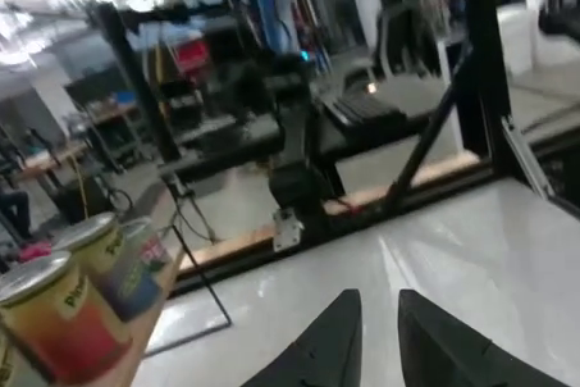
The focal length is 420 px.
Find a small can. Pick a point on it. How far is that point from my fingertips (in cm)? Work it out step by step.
Where the fingertips would meet: pixel (380, 307), depth ≈ 11.0 cm
Small can: pixel (60, 321), depth ≈ 32.7 cm
Ahead = object depth - fingertip depth = 32.7 - 11.0 = 21.7 cm
Right of the fingertips ≈ -23.3 cm
Down from the fingertips ≈ 4.9 cm
Distance = √(ahead² + right² + down²) = √(21.7² + (-23.3)² + 4.9²) = 32.2 cm
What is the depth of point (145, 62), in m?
1.04
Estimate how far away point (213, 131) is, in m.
1.15
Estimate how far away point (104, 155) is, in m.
4.56
